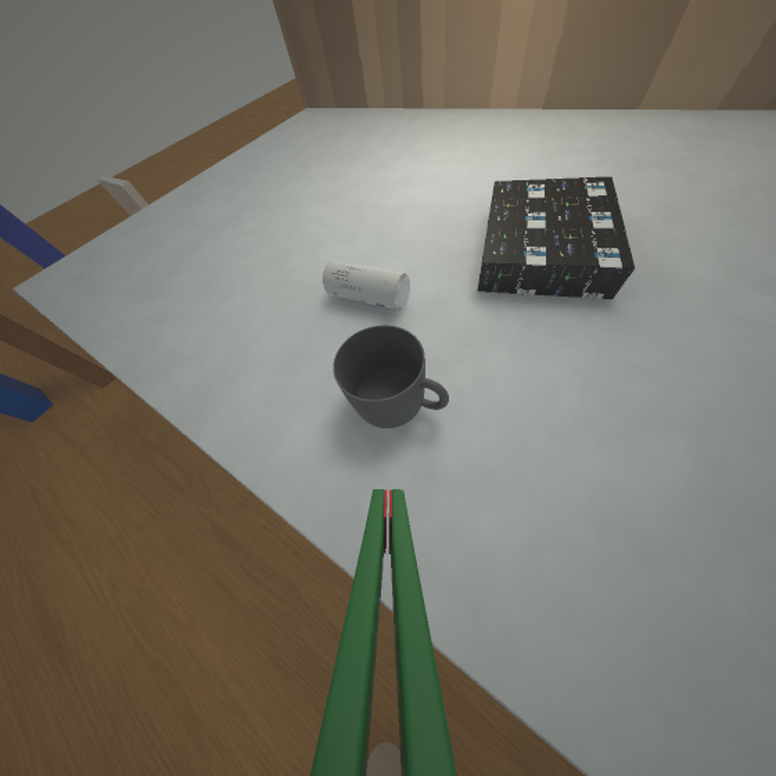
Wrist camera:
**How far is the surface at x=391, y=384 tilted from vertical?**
90°

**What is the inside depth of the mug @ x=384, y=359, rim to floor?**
0.077 m

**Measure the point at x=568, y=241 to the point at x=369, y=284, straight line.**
0.283 m

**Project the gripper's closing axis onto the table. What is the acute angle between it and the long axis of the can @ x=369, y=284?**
24°

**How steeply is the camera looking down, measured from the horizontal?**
59°

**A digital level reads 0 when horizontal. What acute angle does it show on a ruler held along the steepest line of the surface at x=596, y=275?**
90°

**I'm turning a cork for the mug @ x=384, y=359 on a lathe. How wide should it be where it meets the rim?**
0.094 m

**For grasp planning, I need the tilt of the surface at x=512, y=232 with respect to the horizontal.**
0°

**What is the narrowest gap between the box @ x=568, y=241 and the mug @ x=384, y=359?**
0.175 m

